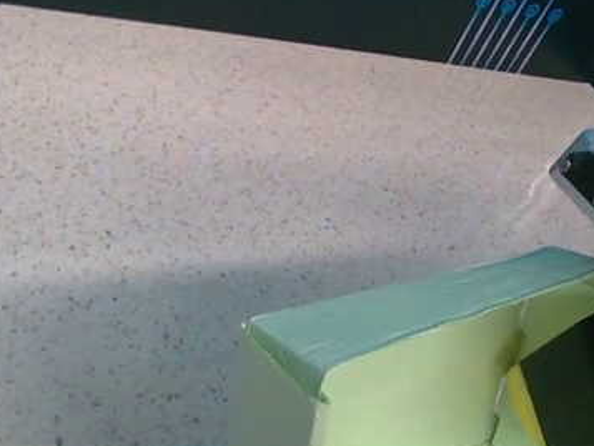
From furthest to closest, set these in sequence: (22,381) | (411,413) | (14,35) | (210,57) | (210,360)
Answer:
(210,57)
(14,35)
(210,360)
(22,381)
(411,413)

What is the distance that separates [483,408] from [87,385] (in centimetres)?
20.3

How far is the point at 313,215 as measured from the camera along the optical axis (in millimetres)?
505

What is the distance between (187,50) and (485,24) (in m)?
0.360

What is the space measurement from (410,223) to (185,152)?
0.630 feet

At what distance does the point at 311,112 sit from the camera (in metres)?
0.602

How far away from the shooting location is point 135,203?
1.476ft

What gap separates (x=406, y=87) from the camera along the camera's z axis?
27.42 inches

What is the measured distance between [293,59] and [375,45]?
0.371 feet

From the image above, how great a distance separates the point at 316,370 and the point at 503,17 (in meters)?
0.676

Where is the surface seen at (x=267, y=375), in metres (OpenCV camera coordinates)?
(-0.009, 0.043, 0.189)

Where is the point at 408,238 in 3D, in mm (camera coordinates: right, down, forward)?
(89, 12, 524)

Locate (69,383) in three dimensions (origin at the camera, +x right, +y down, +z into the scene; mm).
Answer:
(-122, 85, 348)

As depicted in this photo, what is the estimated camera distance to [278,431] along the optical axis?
18.9cm

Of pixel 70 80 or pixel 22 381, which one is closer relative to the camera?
pixel 22 381

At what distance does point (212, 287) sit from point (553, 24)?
58.0 centimetres

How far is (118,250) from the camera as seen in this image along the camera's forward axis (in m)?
0.417

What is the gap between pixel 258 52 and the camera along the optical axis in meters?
0.642

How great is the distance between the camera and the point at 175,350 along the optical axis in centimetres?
38.3

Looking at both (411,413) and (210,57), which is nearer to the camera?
(411,413)

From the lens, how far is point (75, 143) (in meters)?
0.469

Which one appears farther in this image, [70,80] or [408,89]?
[408,89]

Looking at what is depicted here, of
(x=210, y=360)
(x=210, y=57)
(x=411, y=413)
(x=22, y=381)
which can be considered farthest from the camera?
(x=210, y=57)
